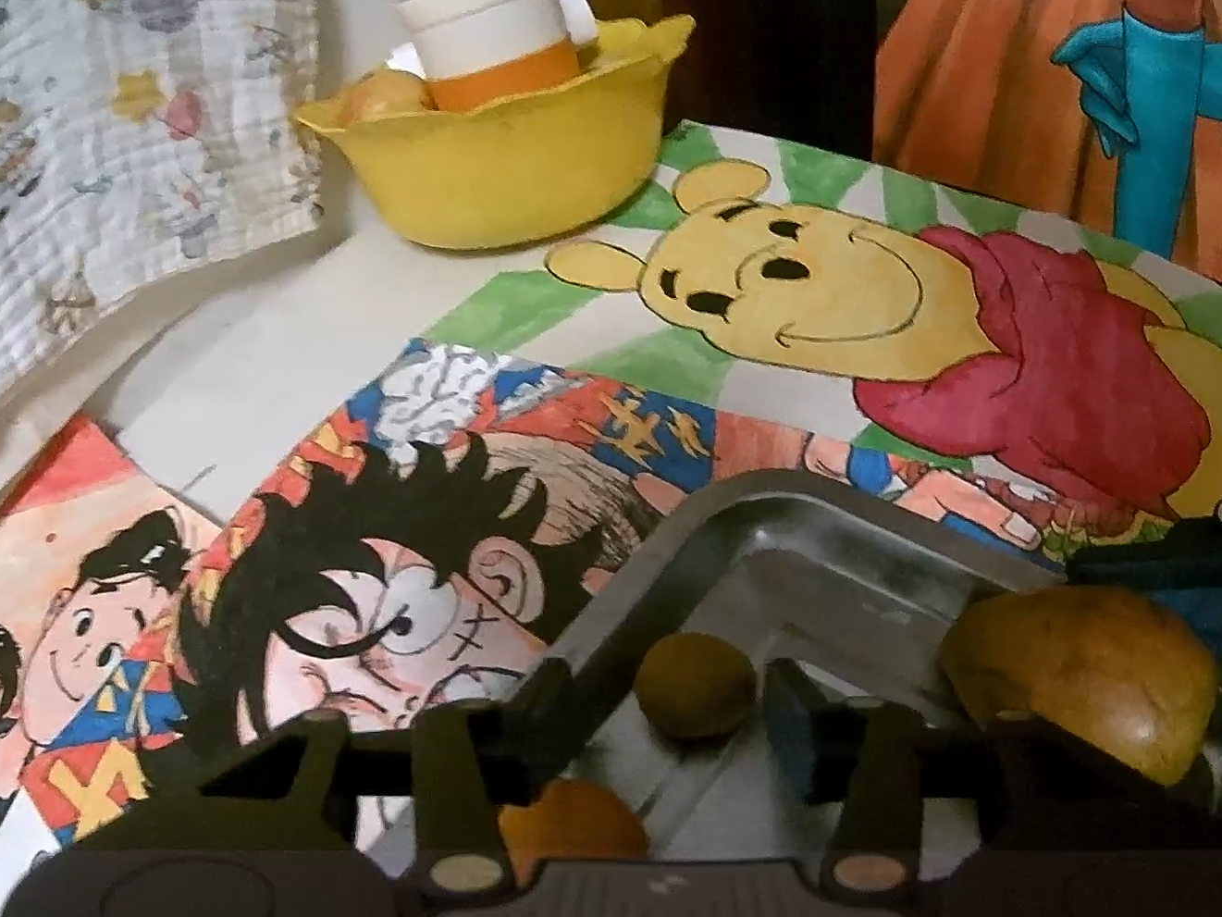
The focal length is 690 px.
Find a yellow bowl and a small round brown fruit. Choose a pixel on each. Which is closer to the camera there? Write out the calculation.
Yellow bowl: pixel (540, 164), depth ~ 29.2 cm
Small round brown fruit: pixel (695, 682), depth ~ 16.1 cm
Compare the depths: 16.1 < 29.2
Closer: small round brown fruit
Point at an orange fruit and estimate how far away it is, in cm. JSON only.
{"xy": [576, 820], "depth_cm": 13.5}
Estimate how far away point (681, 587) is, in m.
0.194
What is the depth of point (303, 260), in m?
0.366
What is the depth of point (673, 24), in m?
0.324
